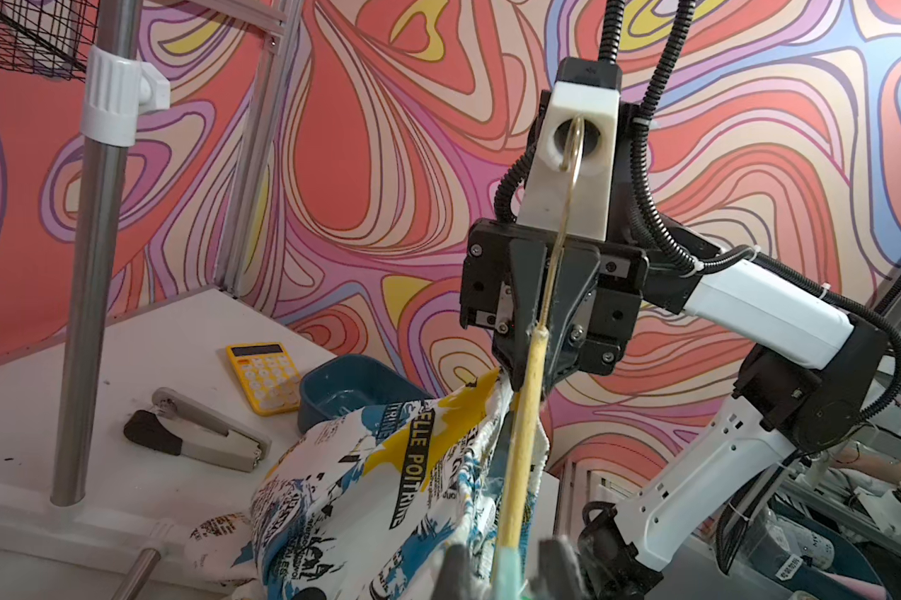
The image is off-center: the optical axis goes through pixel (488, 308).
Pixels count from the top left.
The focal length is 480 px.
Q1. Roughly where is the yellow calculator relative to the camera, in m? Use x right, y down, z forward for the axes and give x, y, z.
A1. (-0.345, 0.095, 0.721)

